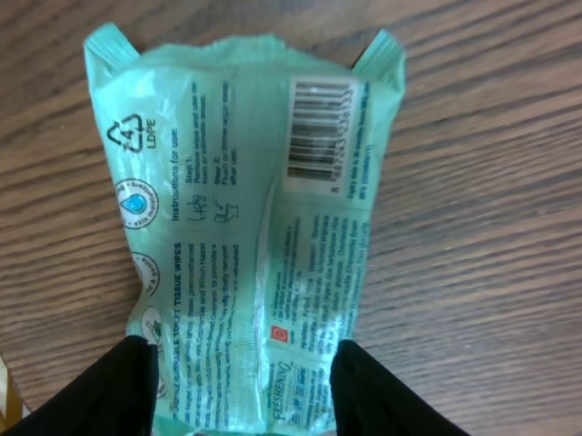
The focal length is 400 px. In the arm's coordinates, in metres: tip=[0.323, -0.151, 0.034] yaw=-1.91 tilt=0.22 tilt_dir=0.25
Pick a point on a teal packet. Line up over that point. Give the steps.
Teal packet: pixel (243, 122)
Where the gripper would land: (242, 327)
Gap right in the picture ≈ 0.000 m
Gap up in the picture ≈ 0.055 m
Picture right, in the arm's axes = (cos(yaw), sin(yaw)) = (cos(-1.91), sin(-1.91)) = (-0.333, -0.943)
Picture up, in the arm's axes = (-sin(yaw), cos(yaw)) = (0.943, -0.333)
Move = gap right · picture right + gap up · picture up = 0.000 · (-0.333, -0.943) + 0.055 · (0.943, -0.333) = (0.052, -0.018) m
Target = tip + move = (0.323, -0.151) + (0.052, -0.018) = (0.375, -0.169) m
Length of the move = √(0.052² + (-0.018)²) = 0.055 m
Lined up already (within 0.02 m)? 0.055 ≥ 0.02, so no
